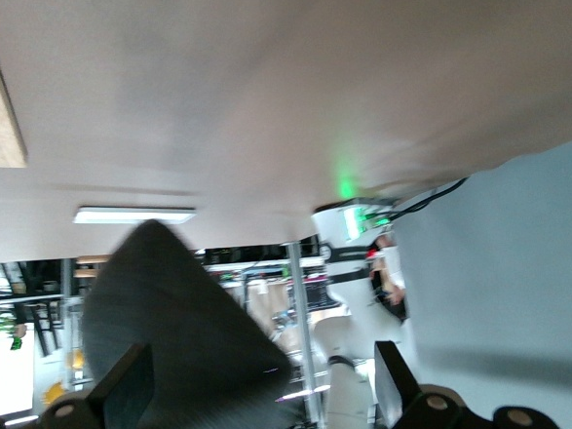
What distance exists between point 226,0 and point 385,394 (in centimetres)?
27.6

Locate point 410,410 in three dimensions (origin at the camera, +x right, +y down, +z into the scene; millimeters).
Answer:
(34, 54, 103)

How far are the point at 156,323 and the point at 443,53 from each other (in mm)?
363

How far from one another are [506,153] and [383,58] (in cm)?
50.0

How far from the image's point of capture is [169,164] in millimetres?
571

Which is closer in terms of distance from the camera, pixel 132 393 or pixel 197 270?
pixel 132 393

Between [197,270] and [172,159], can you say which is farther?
[172,159]

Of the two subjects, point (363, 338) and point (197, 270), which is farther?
point (363, 338)

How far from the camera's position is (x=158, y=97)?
385 mm

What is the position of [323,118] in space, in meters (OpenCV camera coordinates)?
(0.048, -0.124, 0.485)

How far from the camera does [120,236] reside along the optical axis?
105.4 centimetres

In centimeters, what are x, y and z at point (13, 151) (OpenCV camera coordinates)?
(-31.3, -7.2, 43.1)

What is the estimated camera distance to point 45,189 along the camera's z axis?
61.0cm

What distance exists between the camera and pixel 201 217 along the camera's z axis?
0.947 m

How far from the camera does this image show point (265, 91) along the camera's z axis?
400mm

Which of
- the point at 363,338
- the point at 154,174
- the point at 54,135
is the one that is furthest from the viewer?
the point at 363,338

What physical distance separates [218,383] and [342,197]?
29.14 inches

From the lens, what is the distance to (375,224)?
3.235ft

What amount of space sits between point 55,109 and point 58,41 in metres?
0.114

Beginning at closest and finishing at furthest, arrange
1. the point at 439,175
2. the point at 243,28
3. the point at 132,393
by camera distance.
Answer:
the point at 132,393, the point at 243,28, the point at 439,175

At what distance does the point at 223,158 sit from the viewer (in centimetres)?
57.6

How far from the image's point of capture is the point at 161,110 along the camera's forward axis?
412mm

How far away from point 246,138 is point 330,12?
0.792ft
